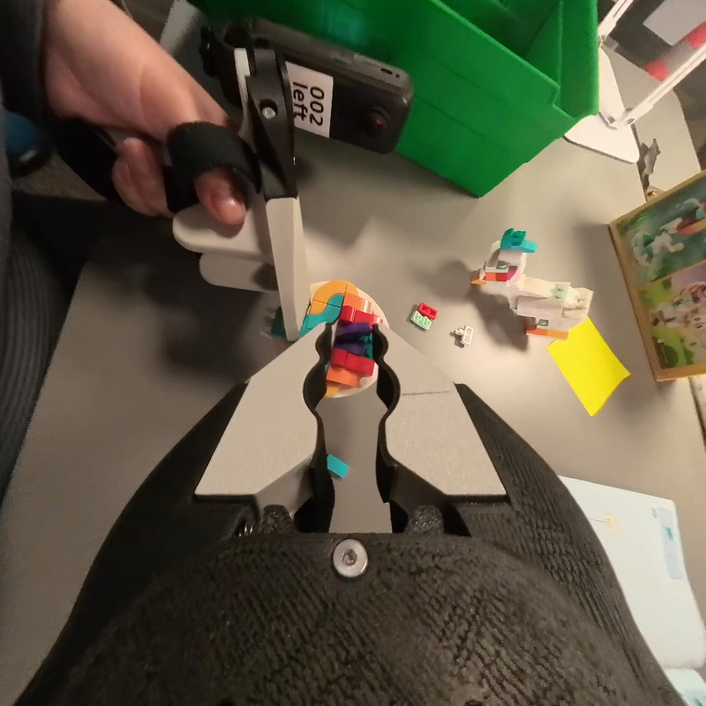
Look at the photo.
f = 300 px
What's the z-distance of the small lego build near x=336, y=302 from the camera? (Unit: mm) The small lego build near x=336, y=302 is at a depth of 160 millimeters.
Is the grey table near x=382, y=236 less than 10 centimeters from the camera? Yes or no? no
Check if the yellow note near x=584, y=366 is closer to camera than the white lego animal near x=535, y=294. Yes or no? no
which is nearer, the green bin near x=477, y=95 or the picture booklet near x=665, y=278 Depth-wise, of the green bin near x=477, y=95 and the picture booklet near x=665, y=278, the nearer is the green bin.
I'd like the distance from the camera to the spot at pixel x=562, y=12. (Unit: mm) The spot at pixel x=562, y=12 sits 281 millimeters from the camera.
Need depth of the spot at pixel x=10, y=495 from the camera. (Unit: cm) The spot at pixel x=10, y=495 is at a depth of 14.1 centimeters.
